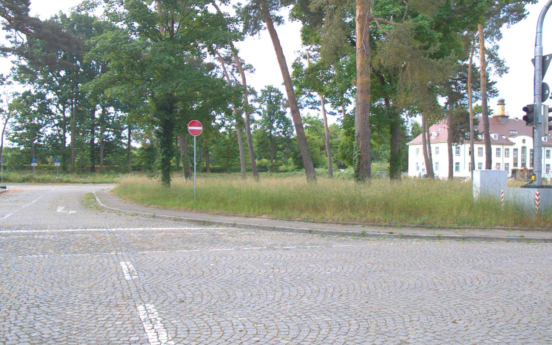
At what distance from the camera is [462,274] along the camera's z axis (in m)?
7.68

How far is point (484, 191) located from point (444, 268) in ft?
31.9

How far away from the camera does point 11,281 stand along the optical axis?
692 centimetres

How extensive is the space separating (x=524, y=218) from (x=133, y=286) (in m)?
11.5

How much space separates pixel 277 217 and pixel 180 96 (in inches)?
406

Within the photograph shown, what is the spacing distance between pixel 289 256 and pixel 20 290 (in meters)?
4.59

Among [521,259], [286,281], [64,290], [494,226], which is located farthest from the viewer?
[494,226]

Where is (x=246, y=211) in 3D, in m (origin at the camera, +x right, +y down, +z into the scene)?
(-1.00, 1.28, 16.94)

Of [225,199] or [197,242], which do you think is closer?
[197,242]

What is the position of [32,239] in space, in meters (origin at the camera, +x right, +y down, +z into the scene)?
(-5.35, 1.41, 11.06)

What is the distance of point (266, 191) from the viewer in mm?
17711

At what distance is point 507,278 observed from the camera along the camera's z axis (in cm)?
736

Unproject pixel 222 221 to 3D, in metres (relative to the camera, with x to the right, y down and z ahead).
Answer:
(-1.66, 1.47, 15.63)

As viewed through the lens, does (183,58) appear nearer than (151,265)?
No

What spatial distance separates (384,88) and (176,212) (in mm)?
12866

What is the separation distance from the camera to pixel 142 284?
6.92 m

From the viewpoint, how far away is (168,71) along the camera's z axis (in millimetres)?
23295

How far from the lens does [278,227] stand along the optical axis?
14.5m

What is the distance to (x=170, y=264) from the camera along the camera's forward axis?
328 inches

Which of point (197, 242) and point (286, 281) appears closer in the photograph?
point (286, 281)

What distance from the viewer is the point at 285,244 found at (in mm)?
11064

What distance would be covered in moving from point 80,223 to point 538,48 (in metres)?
14.6

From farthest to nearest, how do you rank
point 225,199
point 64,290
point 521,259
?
point 225,199 → point 521,259 → point 64,290
